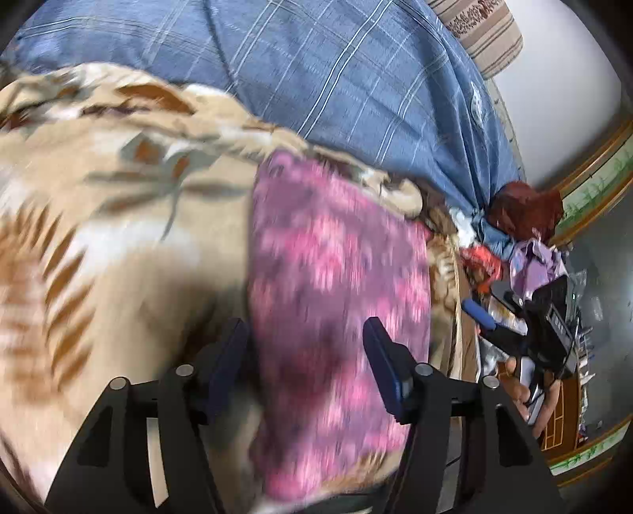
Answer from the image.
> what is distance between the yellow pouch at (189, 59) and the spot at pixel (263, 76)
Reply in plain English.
I don't see any yellow pouch in this image.
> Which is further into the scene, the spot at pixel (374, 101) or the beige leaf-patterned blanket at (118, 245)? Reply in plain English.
The more distant is the spot at pixel (374, 101).
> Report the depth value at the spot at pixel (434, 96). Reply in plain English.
Around 0.365 m.
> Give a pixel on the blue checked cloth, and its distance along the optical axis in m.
(356, 79), 0.323 m
